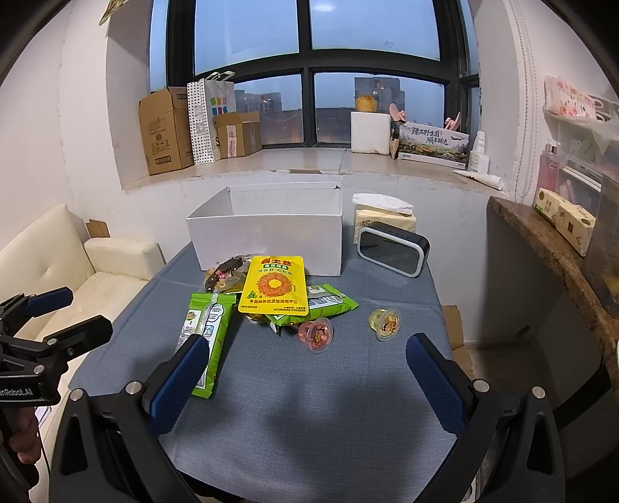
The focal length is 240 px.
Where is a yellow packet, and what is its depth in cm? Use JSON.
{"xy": [274, 289], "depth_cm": 31.5}
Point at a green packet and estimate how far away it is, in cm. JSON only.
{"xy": [209, 311], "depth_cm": 30.8}
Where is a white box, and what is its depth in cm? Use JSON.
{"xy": [267, 219], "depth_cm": 37.7}
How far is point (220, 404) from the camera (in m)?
0.235
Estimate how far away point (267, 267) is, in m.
0.350
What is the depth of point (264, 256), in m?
0.379
